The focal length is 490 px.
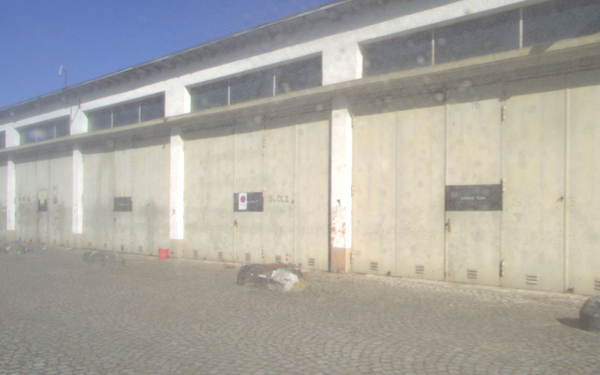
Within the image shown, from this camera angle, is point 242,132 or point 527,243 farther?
point 242,132

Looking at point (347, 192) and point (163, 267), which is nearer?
point (347, 192)

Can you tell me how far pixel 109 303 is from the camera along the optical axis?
7912 millimetres

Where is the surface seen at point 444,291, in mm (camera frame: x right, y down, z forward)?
(2612, 1791, 8626)

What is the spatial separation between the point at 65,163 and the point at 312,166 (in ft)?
40.7

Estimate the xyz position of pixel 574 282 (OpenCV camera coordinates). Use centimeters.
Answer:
(445, 147, 761)

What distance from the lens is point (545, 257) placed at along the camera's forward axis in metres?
7.93

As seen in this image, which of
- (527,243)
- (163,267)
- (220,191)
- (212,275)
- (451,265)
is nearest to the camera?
(527,243)

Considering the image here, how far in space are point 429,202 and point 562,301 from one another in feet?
9.68

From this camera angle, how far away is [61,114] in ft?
64.6

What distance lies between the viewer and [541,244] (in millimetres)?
7996

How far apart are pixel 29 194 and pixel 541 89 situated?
20.6 metres

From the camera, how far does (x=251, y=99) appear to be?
1314 cm

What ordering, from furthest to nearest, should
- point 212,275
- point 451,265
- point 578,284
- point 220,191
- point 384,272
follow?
point 220,191 > point 212,275 > point 384,272 > point 451,265 > point 578,284

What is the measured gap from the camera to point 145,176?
1601cm

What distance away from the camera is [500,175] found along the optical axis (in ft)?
27.9

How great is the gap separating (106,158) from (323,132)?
31.6 ft

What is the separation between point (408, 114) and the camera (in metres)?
9.80

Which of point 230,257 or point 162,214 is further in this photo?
point 162,214

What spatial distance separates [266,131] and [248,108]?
2.30 feet

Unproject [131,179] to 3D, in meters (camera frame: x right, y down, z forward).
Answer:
(-5.42, -0.23, 16.53)

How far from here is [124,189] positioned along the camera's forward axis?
16.8 m

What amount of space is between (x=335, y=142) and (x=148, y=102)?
7816 mm
